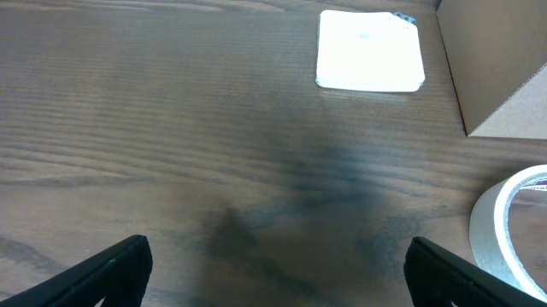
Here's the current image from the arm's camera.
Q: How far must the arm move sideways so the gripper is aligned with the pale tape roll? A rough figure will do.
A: right 11cm
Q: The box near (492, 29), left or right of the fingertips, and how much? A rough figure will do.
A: right 14cm
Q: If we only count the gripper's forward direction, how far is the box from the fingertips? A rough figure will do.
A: 12cm
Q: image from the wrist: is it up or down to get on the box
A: up
